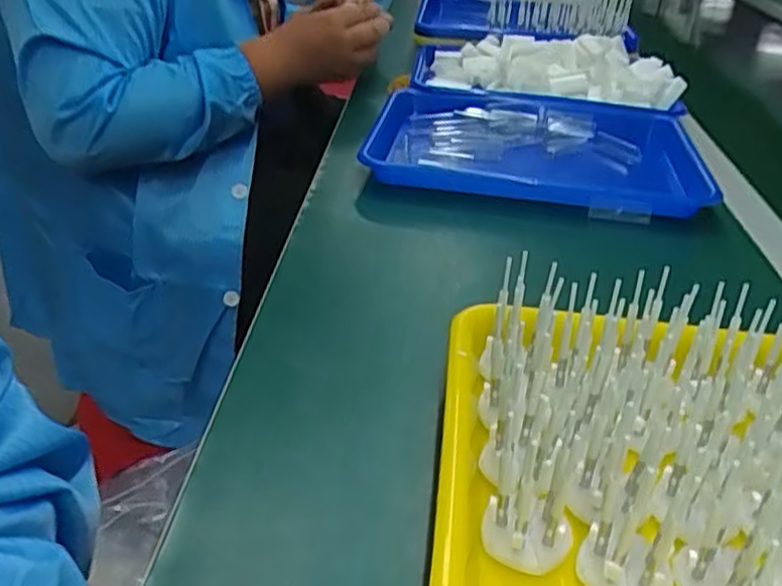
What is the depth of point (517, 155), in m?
0.72
